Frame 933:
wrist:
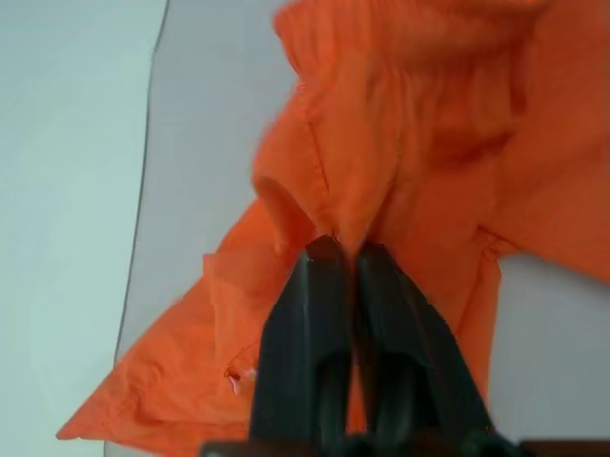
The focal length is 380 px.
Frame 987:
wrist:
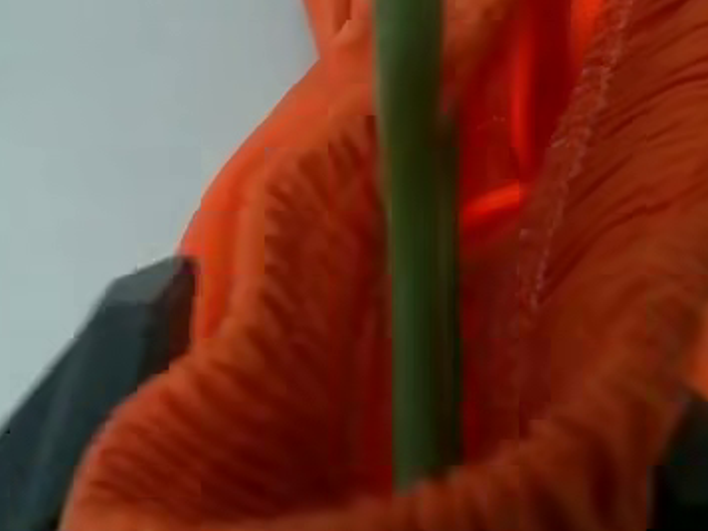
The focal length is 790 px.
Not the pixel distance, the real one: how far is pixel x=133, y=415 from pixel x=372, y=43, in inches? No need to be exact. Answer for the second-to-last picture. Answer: 8 inches
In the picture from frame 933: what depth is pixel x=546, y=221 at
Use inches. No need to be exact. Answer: 7 inches
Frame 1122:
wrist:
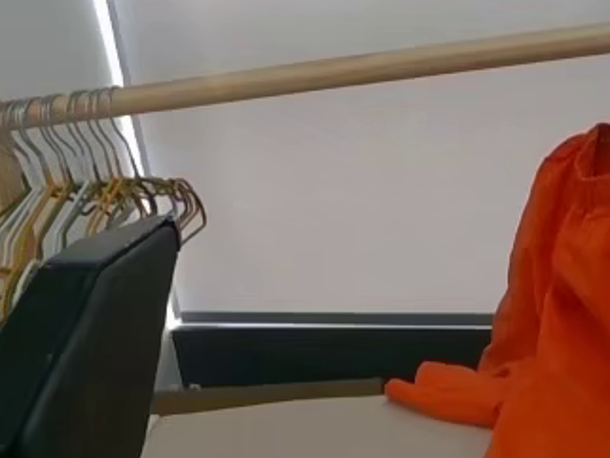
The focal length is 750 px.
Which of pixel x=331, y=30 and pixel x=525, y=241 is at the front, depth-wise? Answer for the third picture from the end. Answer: pixel x=331, y=30
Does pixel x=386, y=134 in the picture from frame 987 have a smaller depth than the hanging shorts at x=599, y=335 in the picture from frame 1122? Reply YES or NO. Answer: YES
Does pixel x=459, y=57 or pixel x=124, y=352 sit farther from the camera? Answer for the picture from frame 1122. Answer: pixel x=459, y=57
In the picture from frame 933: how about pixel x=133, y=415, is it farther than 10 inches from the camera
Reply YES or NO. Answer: NO
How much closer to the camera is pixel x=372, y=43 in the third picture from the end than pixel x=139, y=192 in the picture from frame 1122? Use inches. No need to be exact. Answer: 29 inches
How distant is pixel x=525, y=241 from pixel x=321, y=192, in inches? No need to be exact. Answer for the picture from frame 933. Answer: 5 inches
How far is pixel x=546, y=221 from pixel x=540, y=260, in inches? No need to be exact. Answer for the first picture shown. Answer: 1 inch
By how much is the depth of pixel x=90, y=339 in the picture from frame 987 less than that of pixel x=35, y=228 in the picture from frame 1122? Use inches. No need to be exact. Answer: 27 inches
